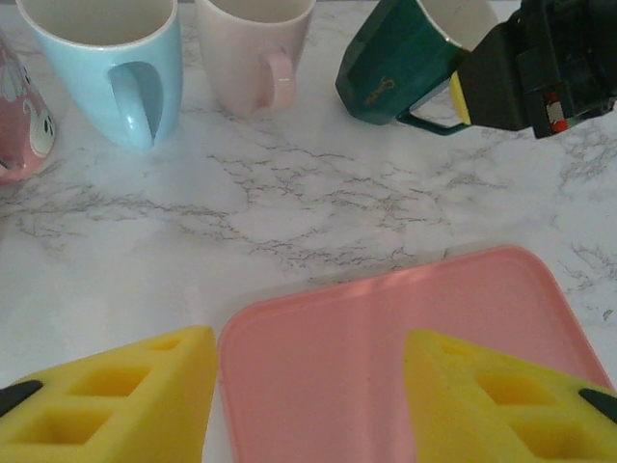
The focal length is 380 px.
- Looking at this photo, is point [14, 343] or point [472, 298] farther from where the picture was taken?
A. point [472, 298] B. point [14, 343]
- A
- Need to know the nearer one: point [206, 368] or point [296, 50].
A. point [296, 50] B. point [206, 368]
- B
- Estimate the distance from the camera to point [99, 239].
A. 7.6 cm B. 25.8 cm C. 17.1 cm D. 11.4 cm
- B
- distance camera point [137, 208]
A. 27.2 cm B. 15.4 cm
- A
- Tell me how far it is between point [472, 298] and point [137, 208].
A. 5.5 cm B. 2.5 cm C. 26.1 cm D. 12.0 cm
- C
- what depth is point [287, 253] at
A. 28.1 cm B. 53.5 cm
- A
- distance point [287, 253] and point [206, 368]
A. 19.4 cm B. 10.2 cm
- A
